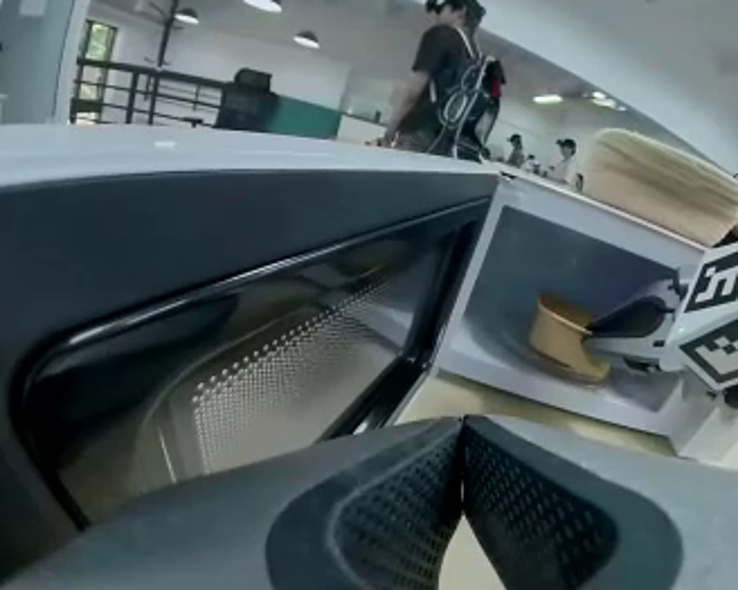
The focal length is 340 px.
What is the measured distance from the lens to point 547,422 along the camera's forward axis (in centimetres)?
36.9

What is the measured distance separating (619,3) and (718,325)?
4151mm

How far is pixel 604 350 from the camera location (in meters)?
0.28

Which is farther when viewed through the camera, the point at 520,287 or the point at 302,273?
the point at 520,287

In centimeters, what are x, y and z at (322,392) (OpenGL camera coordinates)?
(-2.5, -5.2, -18.7)

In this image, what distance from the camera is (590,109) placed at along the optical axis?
3421mm

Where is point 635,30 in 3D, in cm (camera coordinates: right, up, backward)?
(263.8, 276.3, -216.5)

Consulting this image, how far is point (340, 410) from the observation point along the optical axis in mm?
230

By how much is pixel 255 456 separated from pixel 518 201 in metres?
0.29

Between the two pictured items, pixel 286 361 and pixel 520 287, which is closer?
pixel 286 361

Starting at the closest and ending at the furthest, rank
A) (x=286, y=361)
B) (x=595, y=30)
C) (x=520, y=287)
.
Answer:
(x=286, y=361)
(x=520, y=287)
(x=595, y=30)

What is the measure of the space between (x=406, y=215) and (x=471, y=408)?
309 millimetres

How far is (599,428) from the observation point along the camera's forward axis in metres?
0.36

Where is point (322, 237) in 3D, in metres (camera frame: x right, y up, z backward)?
(-0.013, 0.016, -0.096)

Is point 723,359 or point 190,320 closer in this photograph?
point 190,320

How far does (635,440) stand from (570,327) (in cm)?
20.5

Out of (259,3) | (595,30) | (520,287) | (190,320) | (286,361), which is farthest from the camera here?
(259,3)

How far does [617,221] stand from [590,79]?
3.61 metres

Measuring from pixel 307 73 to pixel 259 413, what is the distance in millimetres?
4394

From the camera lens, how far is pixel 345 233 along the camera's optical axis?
0.10 m

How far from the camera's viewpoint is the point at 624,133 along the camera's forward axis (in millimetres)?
289

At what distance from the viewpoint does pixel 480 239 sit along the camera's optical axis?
0.32 metres

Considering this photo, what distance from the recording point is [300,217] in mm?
84
